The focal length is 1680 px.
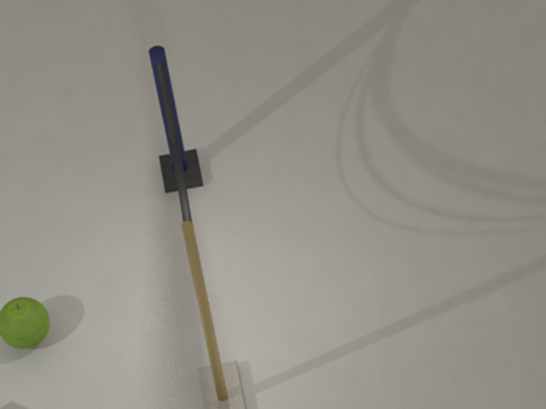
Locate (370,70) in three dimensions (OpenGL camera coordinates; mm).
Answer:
(155, 214, -2671)

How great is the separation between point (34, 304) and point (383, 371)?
496mm

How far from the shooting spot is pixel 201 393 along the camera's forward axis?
229.4 centimetres

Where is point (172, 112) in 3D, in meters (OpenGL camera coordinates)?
(-0.146, 0.135, -2.446)

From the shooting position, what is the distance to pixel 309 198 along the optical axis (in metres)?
2.515

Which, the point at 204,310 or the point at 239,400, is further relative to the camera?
the point at 239,400

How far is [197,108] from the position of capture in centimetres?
265.2

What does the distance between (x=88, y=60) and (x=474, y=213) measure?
702 mm

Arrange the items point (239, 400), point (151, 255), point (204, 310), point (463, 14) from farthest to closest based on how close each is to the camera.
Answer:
point (463, 14) > point (151, 255) > point (239, 400) > point (204, 310)

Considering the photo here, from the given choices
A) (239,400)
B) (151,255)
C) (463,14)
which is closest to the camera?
(239,400)

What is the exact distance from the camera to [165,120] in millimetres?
2460

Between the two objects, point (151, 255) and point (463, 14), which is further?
point (463, 14)

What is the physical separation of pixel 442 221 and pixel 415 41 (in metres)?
0.375

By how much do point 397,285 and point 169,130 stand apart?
395 millimetres

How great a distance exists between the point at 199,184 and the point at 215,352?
0.416m

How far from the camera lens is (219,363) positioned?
221.6 cm

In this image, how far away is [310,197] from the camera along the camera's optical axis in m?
2.516

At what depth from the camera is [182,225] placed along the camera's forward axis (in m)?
1.999

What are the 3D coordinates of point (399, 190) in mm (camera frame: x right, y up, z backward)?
(189, 21, -2509)

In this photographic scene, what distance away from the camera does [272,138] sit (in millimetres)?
2598

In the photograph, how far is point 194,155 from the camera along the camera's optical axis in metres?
2.569

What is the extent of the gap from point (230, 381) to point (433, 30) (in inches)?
29.12

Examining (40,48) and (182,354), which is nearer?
(182,354)
